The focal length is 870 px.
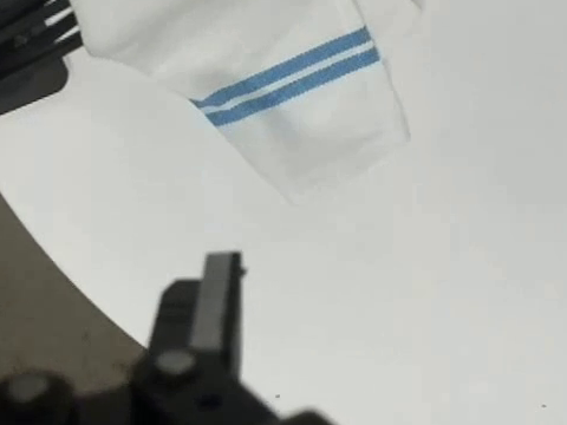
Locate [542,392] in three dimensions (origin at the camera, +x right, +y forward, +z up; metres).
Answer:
(0.203, 0.681, -0.141)

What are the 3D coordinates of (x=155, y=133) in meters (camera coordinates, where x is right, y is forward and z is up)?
(-0.087, 0.586, 0.053)

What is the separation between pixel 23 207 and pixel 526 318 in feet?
1.237

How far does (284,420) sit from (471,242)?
21.42 inches

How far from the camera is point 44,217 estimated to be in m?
0.605

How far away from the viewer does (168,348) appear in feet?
0.410

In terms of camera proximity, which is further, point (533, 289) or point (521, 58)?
point (533, 289)

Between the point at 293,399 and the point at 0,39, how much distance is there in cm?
42.2

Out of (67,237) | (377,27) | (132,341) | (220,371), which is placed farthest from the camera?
(132,341)

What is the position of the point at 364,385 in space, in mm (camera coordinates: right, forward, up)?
(62, 669, -133)

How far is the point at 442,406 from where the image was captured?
0.681m

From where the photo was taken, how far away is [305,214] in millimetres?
613

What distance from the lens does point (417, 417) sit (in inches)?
26.86

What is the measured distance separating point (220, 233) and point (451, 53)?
20.2 centimetres

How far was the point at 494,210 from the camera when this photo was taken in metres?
0.620

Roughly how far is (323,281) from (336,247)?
28mm

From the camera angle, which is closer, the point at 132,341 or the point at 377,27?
the point at 377,27

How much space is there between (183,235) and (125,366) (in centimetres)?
90.8

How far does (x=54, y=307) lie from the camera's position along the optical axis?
1.424 m

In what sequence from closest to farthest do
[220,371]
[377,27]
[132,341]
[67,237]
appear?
[220,371] → [377,27] → [67,237] → [132,341]

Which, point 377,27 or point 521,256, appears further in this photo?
point 521,256

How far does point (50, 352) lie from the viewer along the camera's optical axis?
1455 millimetres

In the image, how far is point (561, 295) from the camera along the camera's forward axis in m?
0.649
